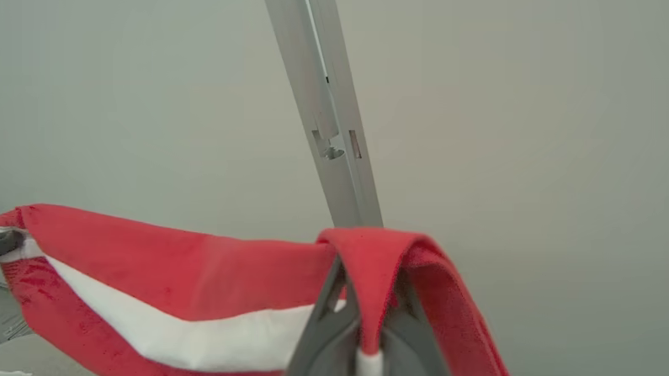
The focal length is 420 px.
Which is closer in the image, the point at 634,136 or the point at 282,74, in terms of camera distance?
the point at 634,136

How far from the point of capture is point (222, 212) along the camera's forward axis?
67.0 cm

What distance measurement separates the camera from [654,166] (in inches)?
14.48

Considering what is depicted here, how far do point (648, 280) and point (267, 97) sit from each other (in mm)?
478

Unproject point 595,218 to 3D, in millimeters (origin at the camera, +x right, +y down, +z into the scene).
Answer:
(268, 31, 413)

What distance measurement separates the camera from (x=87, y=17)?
0.597 metres

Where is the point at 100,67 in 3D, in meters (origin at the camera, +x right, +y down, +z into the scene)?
(-0.344, -0.176, 0.635)

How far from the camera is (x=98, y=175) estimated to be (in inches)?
30.32

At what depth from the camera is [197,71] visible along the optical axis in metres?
0.556

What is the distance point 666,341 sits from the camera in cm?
43.6

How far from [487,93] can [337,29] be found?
167mm

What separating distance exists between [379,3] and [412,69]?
6.9 centimetres

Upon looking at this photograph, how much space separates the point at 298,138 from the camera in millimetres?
535

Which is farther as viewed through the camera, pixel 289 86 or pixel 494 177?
pixel 289 86

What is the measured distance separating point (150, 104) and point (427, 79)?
41.2cm

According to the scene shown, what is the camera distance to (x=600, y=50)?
34.9 centimetres

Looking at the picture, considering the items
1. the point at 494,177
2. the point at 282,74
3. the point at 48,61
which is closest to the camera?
the point at 494,177

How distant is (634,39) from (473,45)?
0.130 m

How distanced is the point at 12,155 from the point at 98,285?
886 millimetres

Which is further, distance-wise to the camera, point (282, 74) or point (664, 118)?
point (282, 74)

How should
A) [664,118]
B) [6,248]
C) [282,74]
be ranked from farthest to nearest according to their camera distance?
[282,74], [664,118], [6,248]

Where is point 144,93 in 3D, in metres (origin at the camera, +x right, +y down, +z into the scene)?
(-0.273, -0.135, 0.619)

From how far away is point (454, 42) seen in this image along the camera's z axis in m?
0.400
